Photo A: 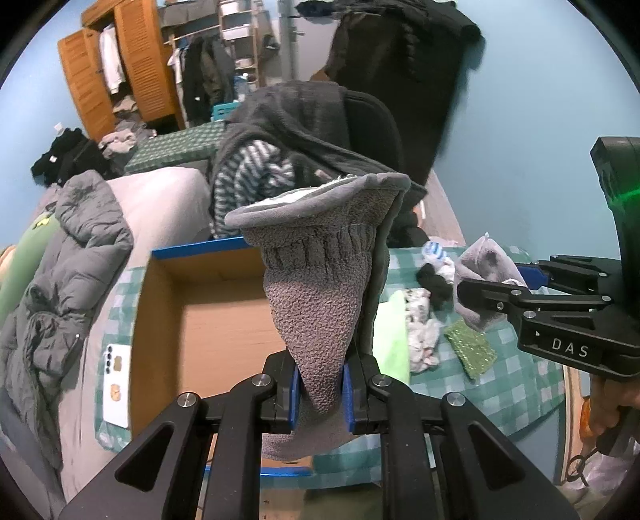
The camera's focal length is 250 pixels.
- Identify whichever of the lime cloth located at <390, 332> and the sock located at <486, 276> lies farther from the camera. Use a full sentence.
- From the camera's viewpoint, the farther of the lime cloth located at <390, 332> and the sock located at <486, 276> is the lime cloth.
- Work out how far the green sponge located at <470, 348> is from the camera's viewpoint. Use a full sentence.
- The distance between the lens and the green sponge located at <470, 348> is 33.3 cm.
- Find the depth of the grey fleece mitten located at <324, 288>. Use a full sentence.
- Relative to the camera, the grey fleece mitten located at <324, 288> sits at a depth of 8.7 cm.
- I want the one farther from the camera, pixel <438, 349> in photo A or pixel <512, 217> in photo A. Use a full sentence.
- For pixel <438, 349> in photo A versus pixel <512, 217> in photo A, the deeper object is pixel <512, 217> in photo A.
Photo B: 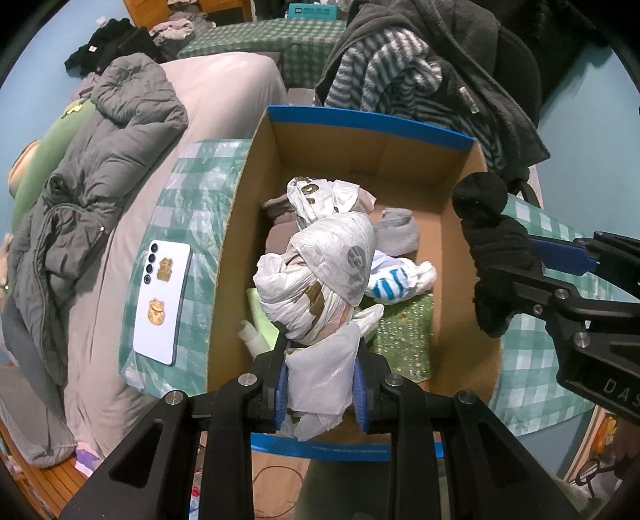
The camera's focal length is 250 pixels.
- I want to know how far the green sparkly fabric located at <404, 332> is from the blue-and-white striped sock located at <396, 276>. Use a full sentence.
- The distance separating the green sparkly fabric located at <404, 332> and the blue-and-white striped sock located at <396, 276> is roughly 7.0 cm.
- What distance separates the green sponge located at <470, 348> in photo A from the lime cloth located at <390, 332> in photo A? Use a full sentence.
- distance from the green sponge located at <470, 348> in photo A to the lime cloth located at <390, 332> in photo A is roughly 15.0 cm
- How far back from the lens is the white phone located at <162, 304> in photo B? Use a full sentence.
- Looking through the camera, the white phone located at <162, 304> in photo B is about 26.8 cm away.
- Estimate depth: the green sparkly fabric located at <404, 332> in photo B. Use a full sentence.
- The z-distance from the camera to the green sparkly fabric located at <404, 332> in photo B is 25.1 cm.
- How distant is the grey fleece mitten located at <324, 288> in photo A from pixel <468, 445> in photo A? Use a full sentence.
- The 3D distance between pixel <468, 445> in photo A and the grey fleece mitten located at <324, 288> in photo A comes to 7.0 cm.
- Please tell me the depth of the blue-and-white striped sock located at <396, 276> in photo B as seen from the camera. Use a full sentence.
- Relative to the camera, the blue-and-white striped sock located at <396, 276> in photo B sits at a depth of 22.5 cm.
